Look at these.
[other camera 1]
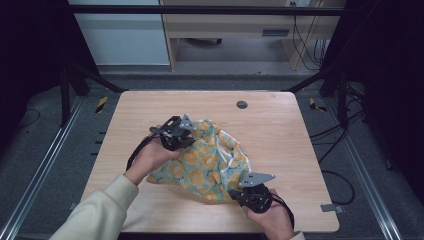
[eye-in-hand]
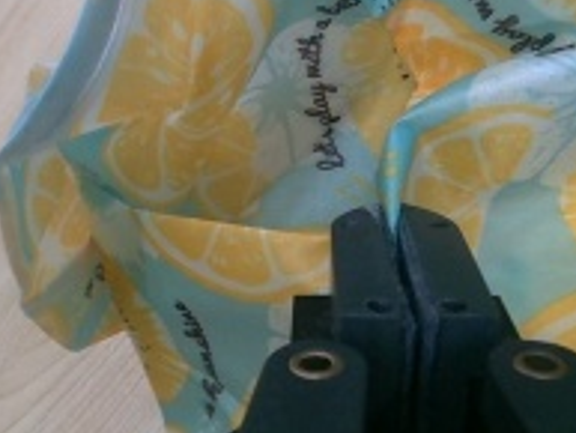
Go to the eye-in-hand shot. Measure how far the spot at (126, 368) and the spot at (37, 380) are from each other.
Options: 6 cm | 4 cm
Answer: 4 cm
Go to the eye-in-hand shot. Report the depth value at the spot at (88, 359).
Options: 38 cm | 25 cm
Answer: 25 cm
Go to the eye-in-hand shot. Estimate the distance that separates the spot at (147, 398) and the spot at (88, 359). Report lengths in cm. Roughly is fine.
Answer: 3 cm.
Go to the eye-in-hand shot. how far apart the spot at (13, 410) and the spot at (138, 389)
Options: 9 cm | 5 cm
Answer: 5 cm
